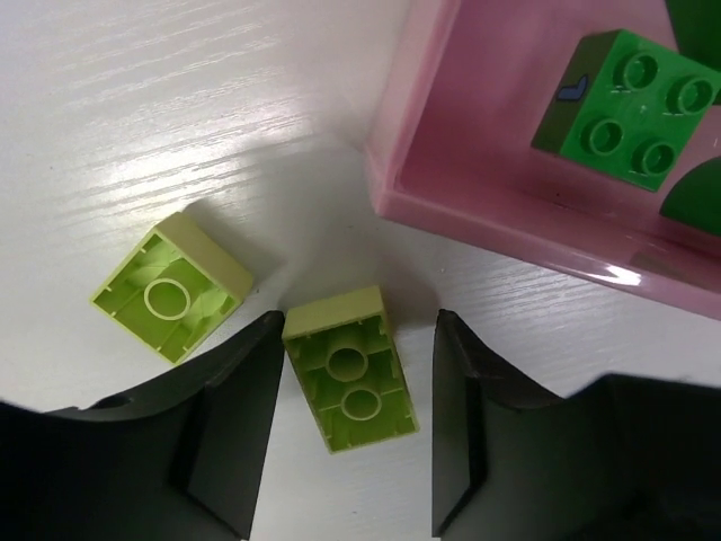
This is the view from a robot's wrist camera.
[request] As seen in the frame, should the dark green lego at (632, 100) be carried up or down to reach the yellow-green brick at (178, 284)?
[reply] down
[request] The yellow-green brick at (178, 284): which way does the dark green lego at (632, 100) have to move to get there, right or left?
[reply] left
[request] To bring the dark green lego at (632, 100) to the pink tray at (459, 174), should the robot move it toward the left or the right side of the image?
[reply] left
[request] To get the pink tray at (459, 174) onto the yellow-green brick at (178, 284), is the required image direction down or up?
[reply] down
[request] Is a gripper opening of 72 millimetres wide enough to fit around the yellow-green brick at (178, 284)?
[reply] Yes
